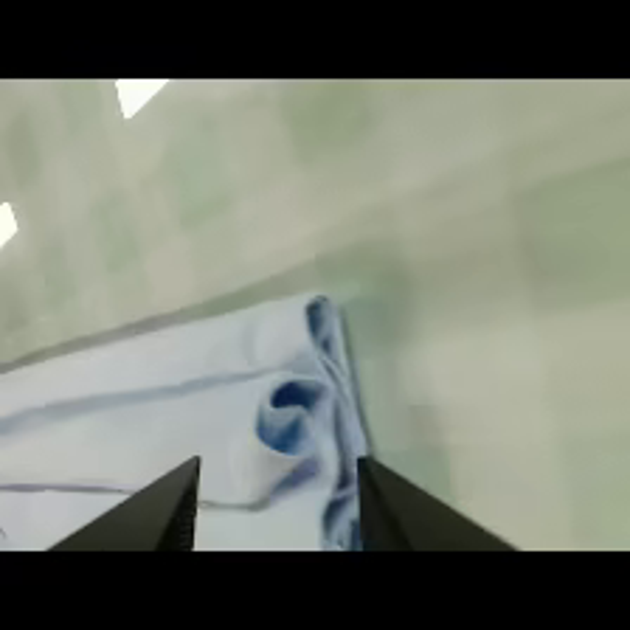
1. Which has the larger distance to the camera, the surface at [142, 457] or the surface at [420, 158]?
surface at [142, 457]
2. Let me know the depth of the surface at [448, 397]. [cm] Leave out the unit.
23.6
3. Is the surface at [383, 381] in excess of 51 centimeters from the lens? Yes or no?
No
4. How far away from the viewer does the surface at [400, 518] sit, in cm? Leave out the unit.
15.2
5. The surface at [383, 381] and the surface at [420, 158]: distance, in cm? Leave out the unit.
8.5
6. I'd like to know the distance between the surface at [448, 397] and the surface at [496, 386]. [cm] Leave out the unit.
2.0
